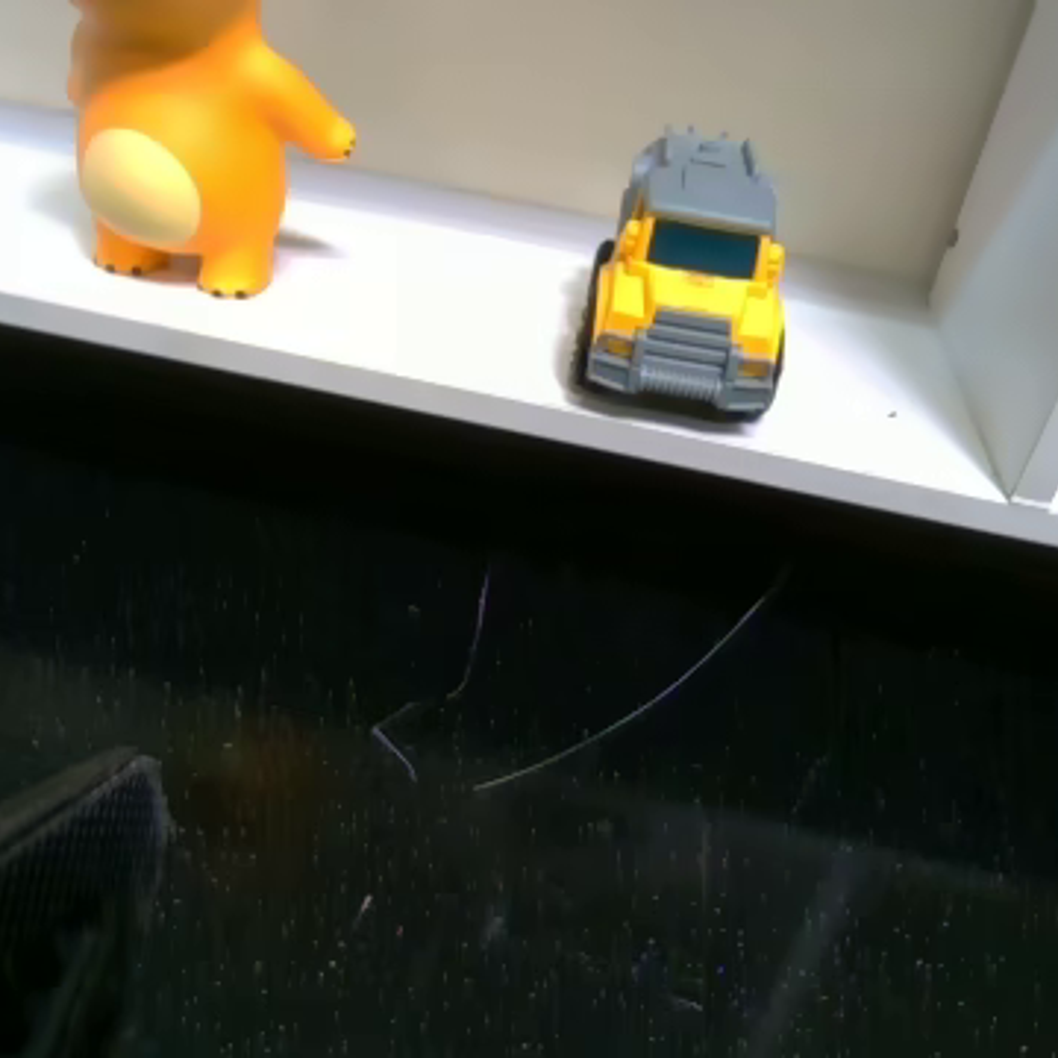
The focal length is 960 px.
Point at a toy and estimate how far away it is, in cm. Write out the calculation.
Location: (195, 101)
Edge pixels: (80, 149), (351, 149)
Apparent size = 351 - 80 = 271 px
True size: about 8.3 cm
Distance = focal length * true size / apparent size = 960 * 8.3 / 271 = 29.4 cm
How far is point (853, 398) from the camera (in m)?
0.329
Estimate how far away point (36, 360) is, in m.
0.452
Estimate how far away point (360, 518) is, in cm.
38.6
